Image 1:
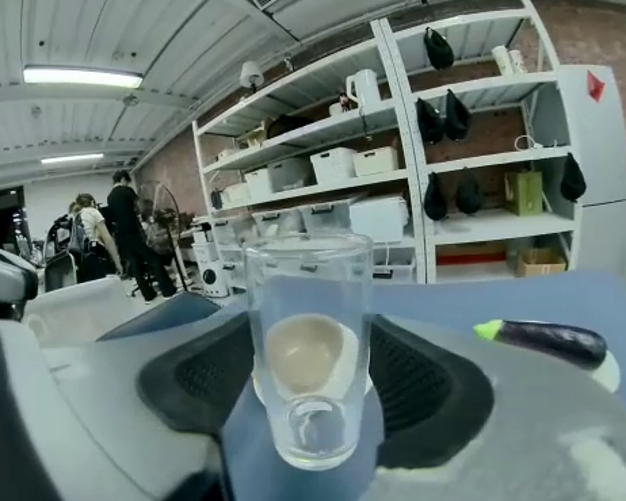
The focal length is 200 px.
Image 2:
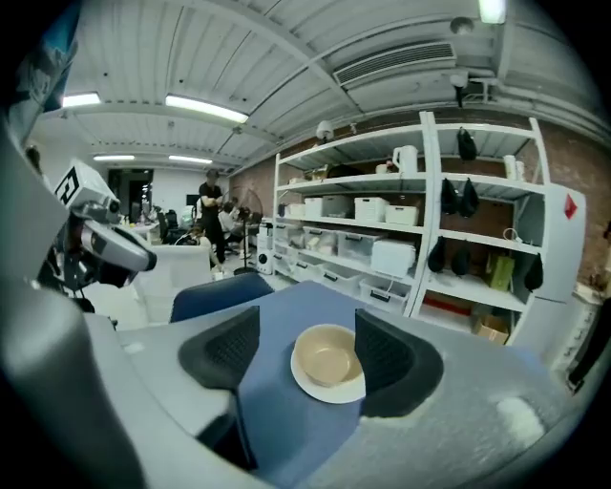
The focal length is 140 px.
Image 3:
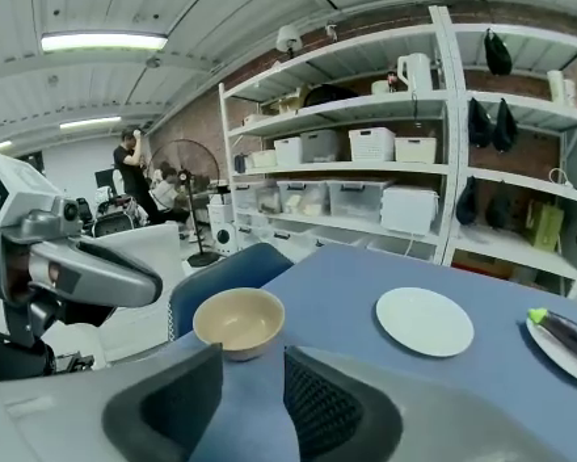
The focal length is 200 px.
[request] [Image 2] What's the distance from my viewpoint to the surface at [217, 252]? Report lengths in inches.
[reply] 108.0 inches
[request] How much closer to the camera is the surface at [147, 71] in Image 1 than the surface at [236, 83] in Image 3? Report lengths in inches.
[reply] 38.0 inches
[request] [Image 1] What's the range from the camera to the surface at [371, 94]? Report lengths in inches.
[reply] 38.3 inches
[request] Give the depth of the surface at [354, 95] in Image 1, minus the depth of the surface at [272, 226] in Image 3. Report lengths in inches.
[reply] -32.5 inches
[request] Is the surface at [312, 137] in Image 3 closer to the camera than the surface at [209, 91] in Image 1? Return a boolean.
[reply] true
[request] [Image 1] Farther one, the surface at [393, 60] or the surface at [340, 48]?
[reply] the surface at [340, 48]
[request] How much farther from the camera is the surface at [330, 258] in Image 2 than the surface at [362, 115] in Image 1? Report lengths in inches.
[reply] 19.1 inches
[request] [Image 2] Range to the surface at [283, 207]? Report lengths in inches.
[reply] 78.8 inches
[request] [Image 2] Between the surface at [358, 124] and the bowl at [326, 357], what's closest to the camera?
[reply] the bowl at [326, 357]
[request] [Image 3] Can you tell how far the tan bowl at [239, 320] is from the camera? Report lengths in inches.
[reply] 10.4 inches
